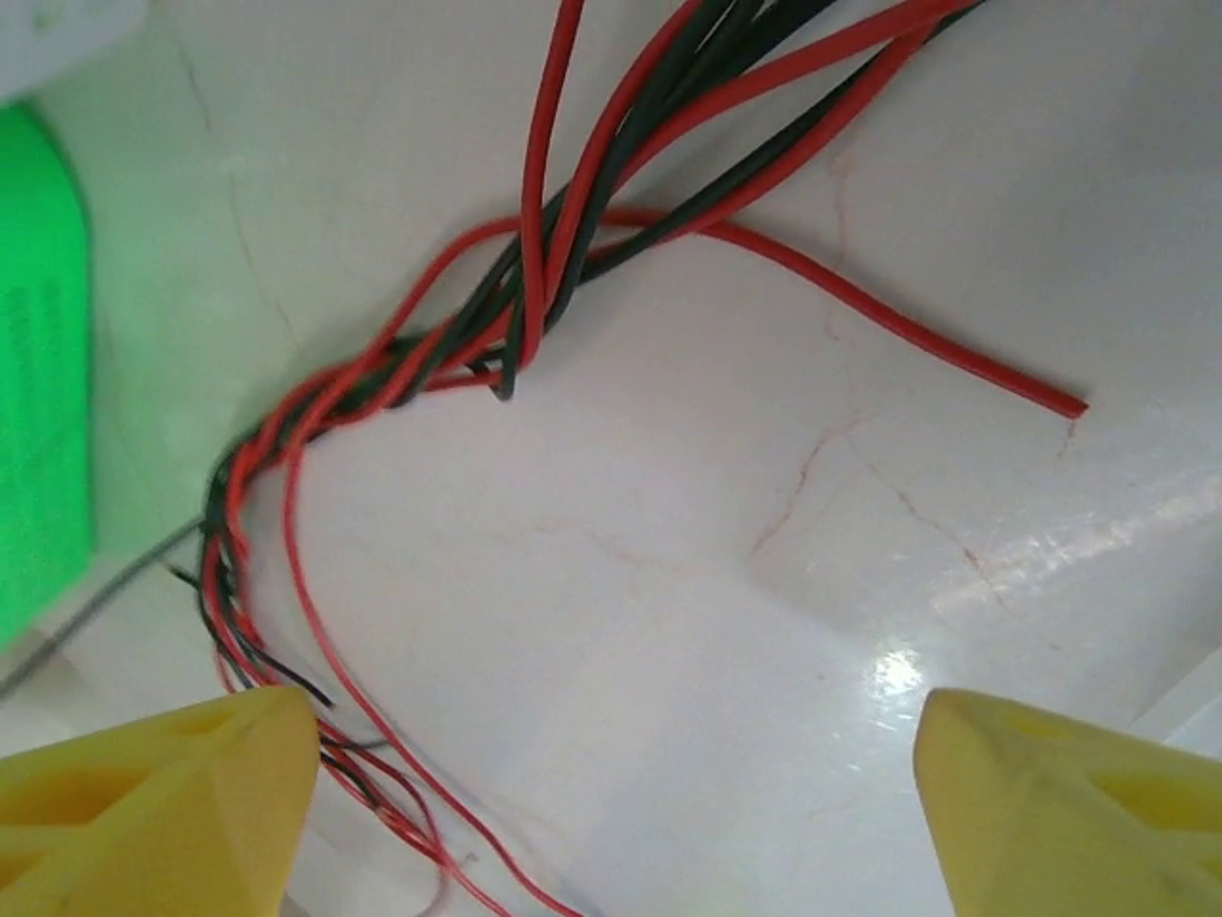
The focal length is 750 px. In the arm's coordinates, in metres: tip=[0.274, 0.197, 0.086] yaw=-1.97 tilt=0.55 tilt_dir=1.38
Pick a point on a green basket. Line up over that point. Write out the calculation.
Green basket: pixel (44, 237)
Going straight down, the gripper lands at: (814, 453)
Gap right in the image ≈ -0.235 m
Gap up in the image ≈ 0.012 m
Image right, in the arm's axes = (cos(yaw), sin(yaw)) = (cos(-1.97), sin(-1.97)) = (-0.389, -0.921)
Image up, in the arm's axes = (-sin(yaw), cos(yaw)) = (0.921, -0.389)
Move = gap right · image right + gap up · image up = -0.235 · (-0.389, -0.921) + 0.012 · (0.921, -0.389) = (0.102, 0.212) m
New position = tip + move = (0.274, 0.197) + (0.102, 0.212) = (0.376, 0.409) m
Length of the move = √(0.102² + 0.212²) = 0.235 m
Lined up to begin with (within 0.02 m)? 0.235 ≥ 0.02, so no
